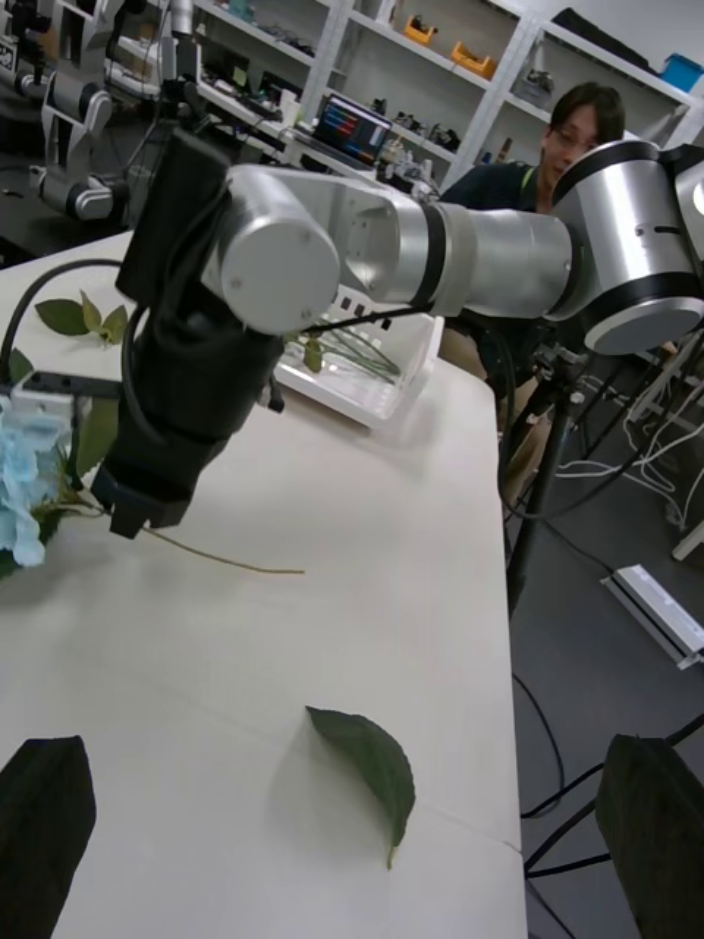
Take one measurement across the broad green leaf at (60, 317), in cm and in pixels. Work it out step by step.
Real size ≈ 4.7 cm
Edges: (40, 317), (82, 317)
Apparent size = 82 − 40 = 42 px
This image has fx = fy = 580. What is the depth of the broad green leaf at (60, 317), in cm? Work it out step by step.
Depth = focal length × real size / apparent size = 580 × 4.7 / 42 = 64.9 cm
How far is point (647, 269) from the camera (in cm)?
37.3
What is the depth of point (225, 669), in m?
0.426
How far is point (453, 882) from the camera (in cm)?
37.5
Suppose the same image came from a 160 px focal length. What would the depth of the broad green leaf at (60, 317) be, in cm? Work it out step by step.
Depth = focal length × real size / apparent size = 160 × 4.7 / 42 = 17.9 cm
